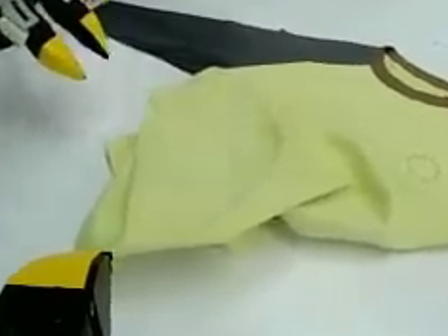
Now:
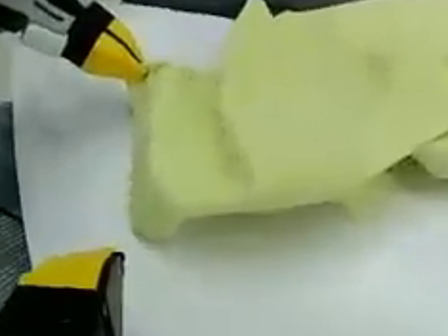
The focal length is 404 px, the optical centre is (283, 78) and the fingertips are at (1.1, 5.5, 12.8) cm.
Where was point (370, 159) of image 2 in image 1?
[249, 217]
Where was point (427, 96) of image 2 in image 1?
[304, 166]
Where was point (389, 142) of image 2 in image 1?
[263, 202]
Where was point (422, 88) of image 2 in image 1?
[301, 159]
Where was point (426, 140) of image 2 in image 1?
[294, 204]
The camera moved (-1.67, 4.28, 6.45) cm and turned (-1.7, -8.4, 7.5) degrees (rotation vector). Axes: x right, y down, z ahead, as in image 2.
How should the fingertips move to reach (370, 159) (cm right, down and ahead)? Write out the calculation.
Same point in image 1: (249, 217)
Lens distortion: too large to triangulate
Estimated depth ≈ 18.4 cm
Right of the camera ≈ 4.1 cm
Down from the camera ≈ 3.8 cm
Offset = (right, down, depth) - fingertips = (4.1, 3.8, 18.4) - (1.1, 5.5, 12.8) = (3.0, -1.7, 5.6) cm
Would the fingertips close on that exact spot? no
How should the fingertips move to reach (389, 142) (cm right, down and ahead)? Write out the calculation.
Same point in image 1: (263, 202)
Lens distortion: too large to triangulate
Estimated depth ≈ 19.1 cm
Right of the camera ≈ 5.2 cm
Down from the camera ≈ 3.1 cm
Offset = (right, down, depth) - fingertips = (5.2, 3.1, 19.1) - (1.1, 5.5, 12.8) = (4.1, -2.4, 6.3) cm
Would the fingertips close on that exact spot? no
